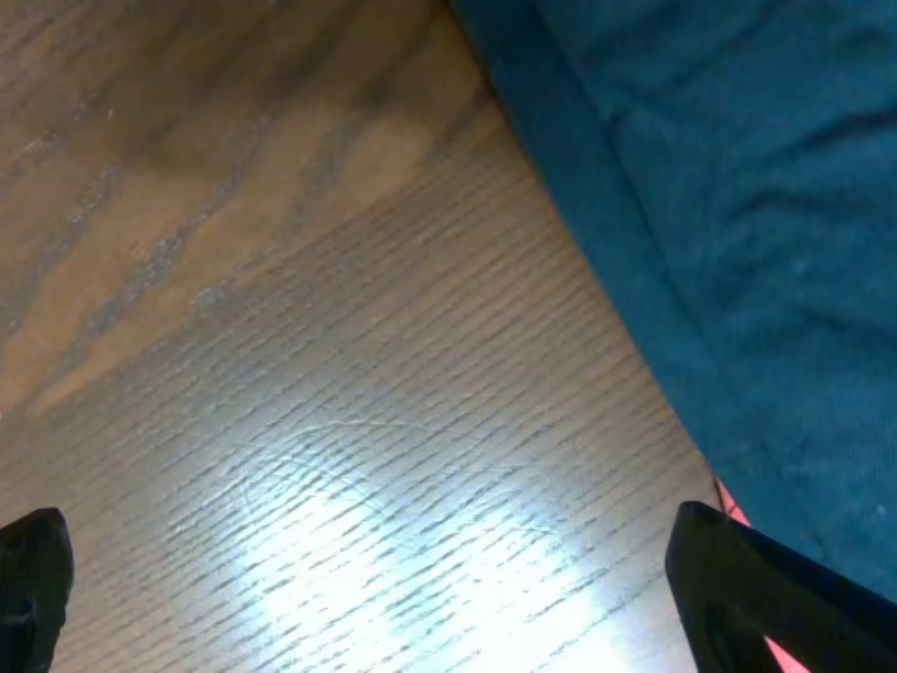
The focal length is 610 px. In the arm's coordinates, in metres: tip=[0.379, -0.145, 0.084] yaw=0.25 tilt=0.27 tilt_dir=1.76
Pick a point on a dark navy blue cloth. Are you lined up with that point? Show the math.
Dark navy blue cloth: at (740, 129)
Where the gripper would land: (361, 398)
Offset right in the picture ~ 0.101 m
Offset up in the picture ~ 0.077 m
Picture right, in the arm's axes = (cos(yaw), sin(yaw)) = (cos(0.25), sin(0.25)) = (0.969, 0.247)
Picture up, in the arm's axes = (-sin(yaw), cos(yaw)) = (-0.247, 0.969)
Move = offset right * picture right + offset up * picture up = 0.101 * (0.969, 0.247) + 0.077 * (-0.247, 0.969) = (0.079, 0.100) m
New position = tip + move = (0.379, -0.145) + (0.079, 0.100) = (0.458, -0.045) m
Length of the move = sqrt(0.079**2 + 0.100**2) = 0.127 m
Lined up (within 0.02 m)? 0.127 >= 0.02, so no
